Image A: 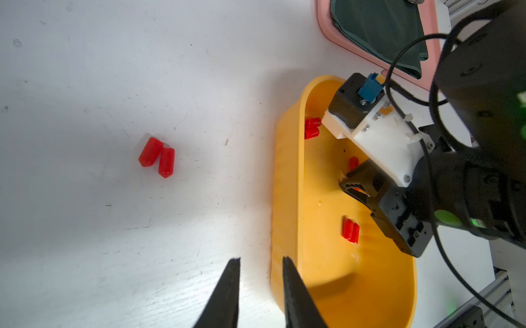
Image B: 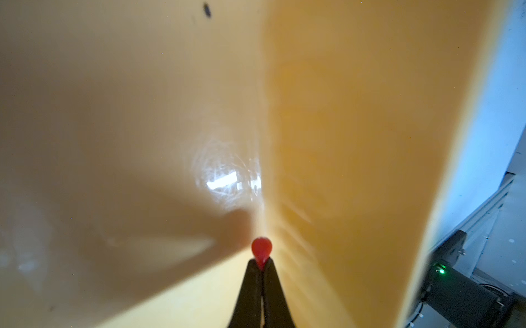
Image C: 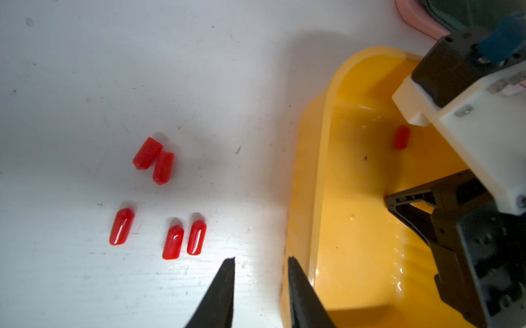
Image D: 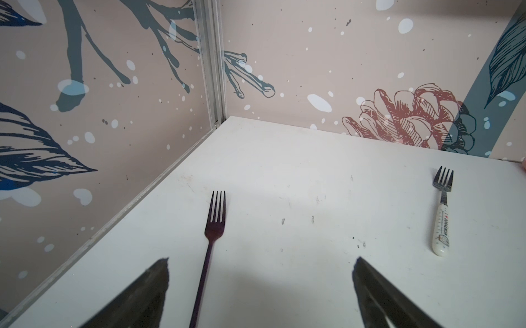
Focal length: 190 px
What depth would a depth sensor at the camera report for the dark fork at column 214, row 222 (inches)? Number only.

9.7

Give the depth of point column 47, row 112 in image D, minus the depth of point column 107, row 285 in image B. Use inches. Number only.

5.4

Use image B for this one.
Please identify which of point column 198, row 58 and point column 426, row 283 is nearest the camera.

point column 198, row 58

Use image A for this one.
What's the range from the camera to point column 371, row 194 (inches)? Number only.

7.6

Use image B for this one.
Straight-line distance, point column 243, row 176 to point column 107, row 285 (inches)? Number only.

2.6

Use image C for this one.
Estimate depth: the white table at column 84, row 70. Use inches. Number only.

5.4

